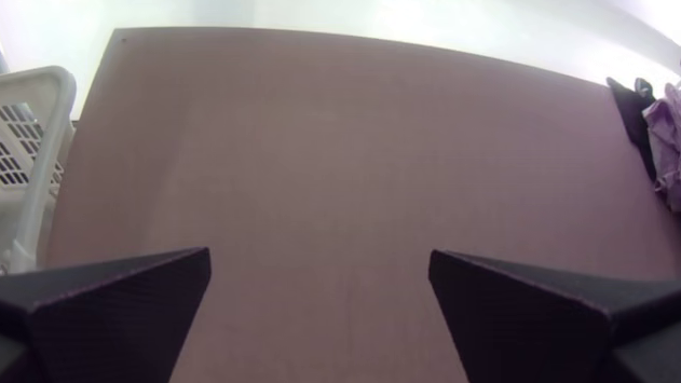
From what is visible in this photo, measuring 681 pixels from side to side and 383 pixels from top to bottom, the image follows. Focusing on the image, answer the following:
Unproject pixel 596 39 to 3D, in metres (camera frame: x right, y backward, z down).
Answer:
(0.589, -0.647, -0.329)

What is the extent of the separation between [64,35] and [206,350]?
612mm

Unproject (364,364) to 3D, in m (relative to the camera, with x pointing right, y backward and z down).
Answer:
(0.022, -0.305, 0.153)

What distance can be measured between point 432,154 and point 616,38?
66.5 cm

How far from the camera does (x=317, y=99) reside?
423mm

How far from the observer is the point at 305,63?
0.445m

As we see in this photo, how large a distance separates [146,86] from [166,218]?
170 millimetres

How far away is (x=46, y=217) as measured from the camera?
28.8cm

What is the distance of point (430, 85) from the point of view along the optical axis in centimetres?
47.6

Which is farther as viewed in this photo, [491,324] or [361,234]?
[361,234]

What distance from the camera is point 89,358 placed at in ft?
0.165

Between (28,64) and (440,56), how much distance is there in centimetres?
79.3

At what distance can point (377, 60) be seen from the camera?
0.474 meters

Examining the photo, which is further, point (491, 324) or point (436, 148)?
point (436, 148)

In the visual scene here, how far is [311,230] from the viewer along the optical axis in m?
0.351

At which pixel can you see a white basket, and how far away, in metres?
[44, 162], 0.279 metres

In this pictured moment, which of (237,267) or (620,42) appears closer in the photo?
(237,267)

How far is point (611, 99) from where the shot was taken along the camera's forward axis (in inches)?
23.64
